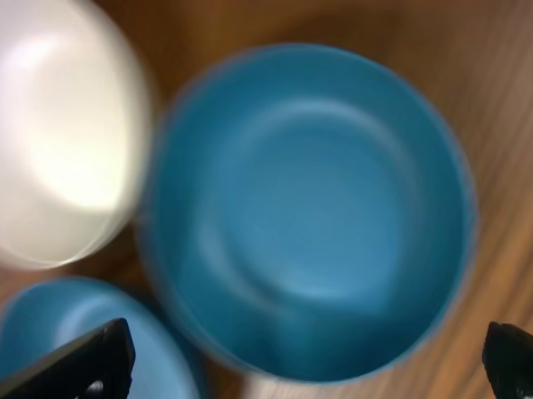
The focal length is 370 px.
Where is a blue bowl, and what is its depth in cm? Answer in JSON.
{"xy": [306, 232], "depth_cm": 25.9}
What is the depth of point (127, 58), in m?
0.28
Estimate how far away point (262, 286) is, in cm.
26.9
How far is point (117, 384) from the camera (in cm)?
8.7
